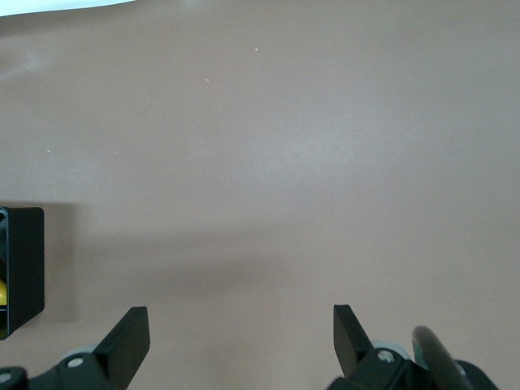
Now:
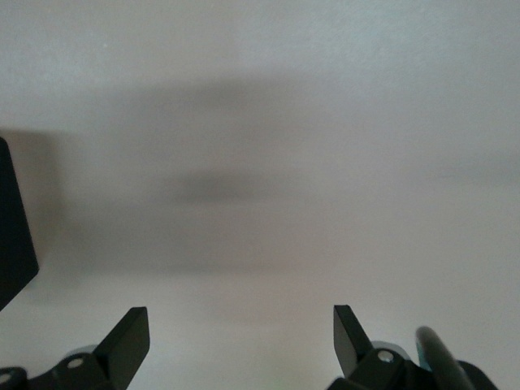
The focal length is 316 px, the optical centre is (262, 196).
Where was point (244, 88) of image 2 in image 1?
[193, 170]
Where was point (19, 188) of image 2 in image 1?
[44, 242]
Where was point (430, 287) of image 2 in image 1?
[325, 292]
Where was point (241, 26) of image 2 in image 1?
[190, 138]
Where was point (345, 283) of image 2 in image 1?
[268, 295]
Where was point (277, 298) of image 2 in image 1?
[222, 313]
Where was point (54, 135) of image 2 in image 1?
[75, 204]
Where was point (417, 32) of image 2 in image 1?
[281, 137]
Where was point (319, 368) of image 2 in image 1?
[261, 377]
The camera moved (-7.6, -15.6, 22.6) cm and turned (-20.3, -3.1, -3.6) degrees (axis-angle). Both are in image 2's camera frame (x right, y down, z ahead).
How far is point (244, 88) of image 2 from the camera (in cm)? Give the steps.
Match in image 1: (193, 170)
Lens distortion: small
With the camera's turn undone = (193, 170) rotated by (20.3, 3.1, 3.6) degrees = (211, 45)
Disparity in y = 45 − 88 = -43 px
Pixels from centre = 45 − 196 = -151 px
Depth = (focal length × move down − pixels from centre × move ahead) / disparity = (316 × (-15.6) − (-151) × 22.6) / (-43) = (-4929.6 − (-3412.6)) / (-43) = -1517 / (-43) = 35.3 cm
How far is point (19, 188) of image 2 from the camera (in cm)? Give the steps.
Match in image 1: (44, 242)
Lens distortion: small
With the camera's turn undone = (44, 242) rotated by (20.3, 3.1, 3.6) degrees = (66, 116)
Disparity in y = 116 − 188 = -72 px
Pixels from centre = 116 − 196 = -80 px
Depth = (focal length × move down − pixels from centre × move ahead) / disparity = (316 × (-15.6) − (-80) × 22.6) / (-72) = (-4929.6 − (-1808)) / (-72) = -3121.6 / (-72) = 43.4 cm
